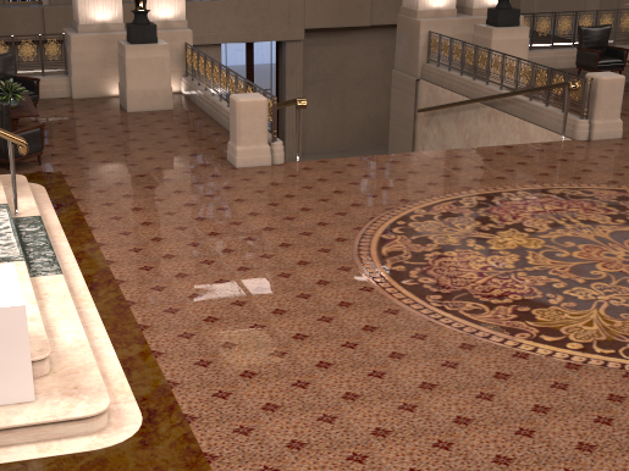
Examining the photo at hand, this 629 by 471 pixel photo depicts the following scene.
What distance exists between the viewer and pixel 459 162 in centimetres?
1347

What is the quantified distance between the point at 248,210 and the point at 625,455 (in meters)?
5.76

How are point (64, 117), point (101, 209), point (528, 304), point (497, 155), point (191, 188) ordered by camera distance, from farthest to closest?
point (64, 117)
point (497, 155)
point (191, 188)
point (101, 209)
point (528, 304)

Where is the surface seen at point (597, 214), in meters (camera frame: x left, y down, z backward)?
(-2.93, -0.20, -11.47)

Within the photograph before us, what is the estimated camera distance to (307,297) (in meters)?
9.04

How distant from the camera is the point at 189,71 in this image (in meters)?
17.8

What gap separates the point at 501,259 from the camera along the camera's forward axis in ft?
33.0

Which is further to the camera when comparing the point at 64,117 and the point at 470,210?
the point at 64,117

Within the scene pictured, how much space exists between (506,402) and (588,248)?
3.57 m

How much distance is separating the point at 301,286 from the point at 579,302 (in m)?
2.32

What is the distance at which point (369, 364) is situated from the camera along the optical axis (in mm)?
7766

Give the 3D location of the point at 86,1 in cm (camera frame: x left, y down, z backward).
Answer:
(358, -363, -1718)

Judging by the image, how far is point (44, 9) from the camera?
23133 mm

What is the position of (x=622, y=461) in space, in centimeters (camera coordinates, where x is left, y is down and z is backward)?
(-185, 136, -648)

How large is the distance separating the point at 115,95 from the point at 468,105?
560 cm

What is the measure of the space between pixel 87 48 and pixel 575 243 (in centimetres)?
944

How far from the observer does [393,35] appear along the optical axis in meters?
26.6

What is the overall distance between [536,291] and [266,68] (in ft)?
56.6

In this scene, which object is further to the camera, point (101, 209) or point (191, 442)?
point (101, 209)

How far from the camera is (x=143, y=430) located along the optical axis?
22.1 feet

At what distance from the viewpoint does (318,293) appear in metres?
9.12

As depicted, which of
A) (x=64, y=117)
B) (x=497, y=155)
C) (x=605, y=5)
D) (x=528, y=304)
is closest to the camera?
(x=528, y=304)

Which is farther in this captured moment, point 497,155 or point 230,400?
point 497,155
